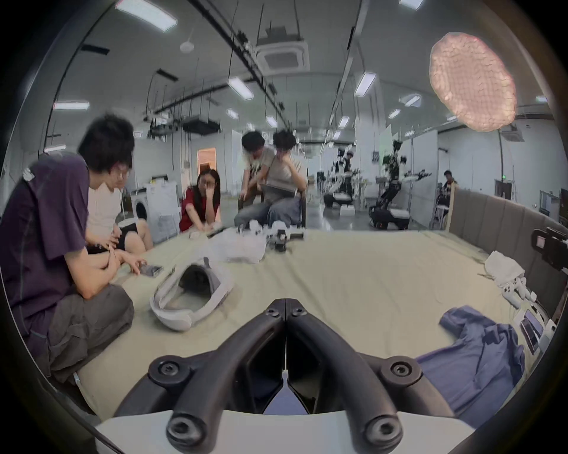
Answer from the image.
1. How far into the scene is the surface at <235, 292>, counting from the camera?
0.47 m.
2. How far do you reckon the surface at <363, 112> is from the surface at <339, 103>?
1.20 m.
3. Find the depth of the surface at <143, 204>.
1.83 m.
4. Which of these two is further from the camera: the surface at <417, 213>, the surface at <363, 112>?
The surface at <363, 112>.
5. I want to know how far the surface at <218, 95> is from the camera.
5.05 m.
